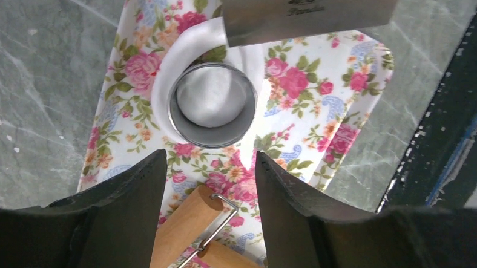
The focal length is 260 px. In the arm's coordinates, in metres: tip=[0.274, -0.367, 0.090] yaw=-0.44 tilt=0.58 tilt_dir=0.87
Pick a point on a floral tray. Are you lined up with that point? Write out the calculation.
Floral tray: pixel (352, 83)
Spot straight below the gripper: (200, 125)
Error right in the picture ≈ 0.135 m
Error up in the picture ≈ 0.029 m
Picture right, in the arm's axes = (cos(yaw), sin(yaw)) = (cos(-0.44), sin(-0.44)) = (0.905, -0.426)
Picture up, in the arm's axes = (-sin(yaw), cos(yaw)) = (0.426, 0.905)
Move = error right · picture right + error up · picture up = 0.135 · (0.905, -0.426) + 0.029 · (0.426, 0.905) = (0.135, -0.031) m
Goal = tip + move = (0.274, -0.367) + (0.135, -0.031) = (0.409, -0.398) m
Length of the move = √(0.135² + (-0.031)²) = 0.139 m
Lined up (within 0.02 m)? 0.139 ≥ 0.02, so no
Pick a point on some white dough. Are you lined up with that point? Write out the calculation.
White dough: pixel (171, 71)
Spot straight below the gripper: (200, 125)
Error right in the picture ≈ -0.021 m
Error up in the picture ≈ 0.042 m
Picture right, in the arm's axes = (cos(yaw), sin(yaw)) = (cos(-0.44), sin(-0.44)) = (0.905, -0.426)
Picture up, in the arm's axes = (-sin(yaw), cos(yaw)) = (0.426, 0.905)
Move = error right · picture right + error up · picture up = -0.021 · (0.905, -0.426) + 0.042 · (0.426, 0.905) = (-0.001, 0.047) m
Goal = tip + move = (0.274, -0.367) + (-0.001, 0.047) = (0.273, -0.320) m
Length of the move = √((-0.001)² + 0.047²) = 0.047 m
Lined up (within 0.02 m)? 0.047 ≥ 0.02, so no
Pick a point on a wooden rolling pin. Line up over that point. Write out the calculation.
Wooden rolling pin: pixel (185, 221)
Spot straight below the gripper: (200, 125)
Error right in the picture ≈ -0.014 m
Error up in the picture ≈ -0.082 m
Picture right, in the arm's axes = (cos(yaw), sin(yaw)) = (cos(-0.44), sin(-0.44)) = (0.905, -0.426)
Picture up, in the arm's axes = (-sin(yaw), cos(yaw)) = (0.426, 0.905)
Move = error right · picture right + error up · picture up = -0.014 · (0.905, -0.426) + (-0.082) · (0.426, 0.905) = (-0.048, -0.068) m
Goal = tip + move = (0.274, -0.367) + (-0.048, -0.068) = (0.226, -0.435) m
Length of the move = √((-0.048)² + (-0.068)²) = 0.083 m
Lined up before the move (within 0.02 m)? 0.083 ≥ 0.02, so no
